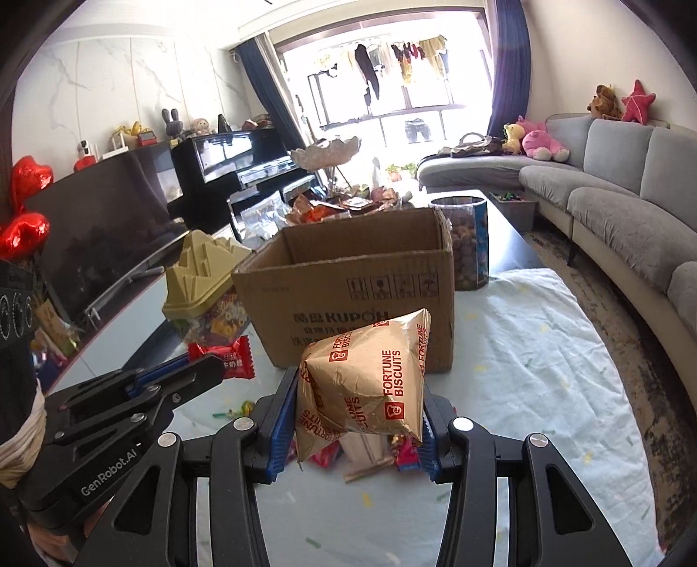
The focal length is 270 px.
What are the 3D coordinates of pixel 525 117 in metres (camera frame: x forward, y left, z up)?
(1.782, -1.712, 1.806)

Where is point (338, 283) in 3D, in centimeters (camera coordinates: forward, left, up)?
(24.8, 1.3, 1.6)

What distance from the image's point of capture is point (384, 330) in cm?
10.2

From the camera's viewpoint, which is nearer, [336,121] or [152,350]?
[152,350]

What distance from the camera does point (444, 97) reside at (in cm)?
293.6

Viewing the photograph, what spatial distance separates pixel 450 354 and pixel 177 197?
213.9 centimetres

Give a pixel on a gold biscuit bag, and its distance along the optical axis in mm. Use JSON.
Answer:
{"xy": [366, 379], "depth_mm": 84}

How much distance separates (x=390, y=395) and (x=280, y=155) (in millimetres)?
3012

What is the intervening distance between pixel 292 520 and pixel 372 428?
19.0cm

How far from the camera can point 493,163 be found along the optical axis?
58.92 inches

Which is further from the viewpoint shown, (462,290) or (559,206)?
(559,206)

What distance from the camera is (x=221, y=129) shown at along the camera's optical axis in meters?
1.698

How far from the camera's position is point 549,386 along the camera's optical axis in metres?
0.226

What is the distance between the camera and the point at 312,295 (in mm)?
263

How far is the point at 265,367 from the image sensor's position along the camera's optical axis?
366 millimetres

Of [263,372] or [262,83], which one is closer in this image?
[263,372]

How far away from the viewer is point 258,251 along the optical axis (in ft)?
1.092

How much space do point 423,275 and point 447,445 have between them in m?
0.171
